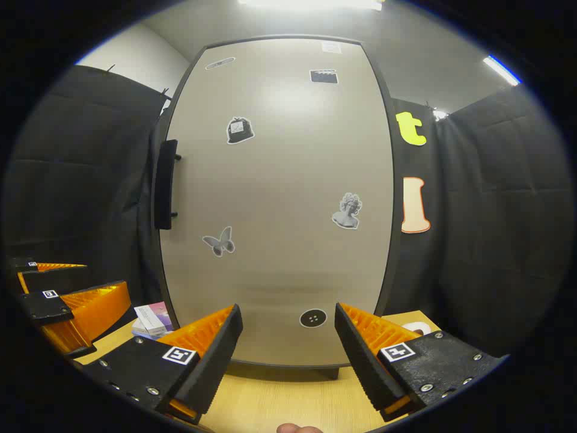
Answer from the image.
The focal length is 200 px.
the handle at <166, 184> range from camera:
22.1 centimeters
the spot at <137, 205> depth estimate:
73.0 centimeters
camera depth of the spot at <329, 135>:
23.1 centimeters
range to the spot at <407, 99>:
73.9 centimeters
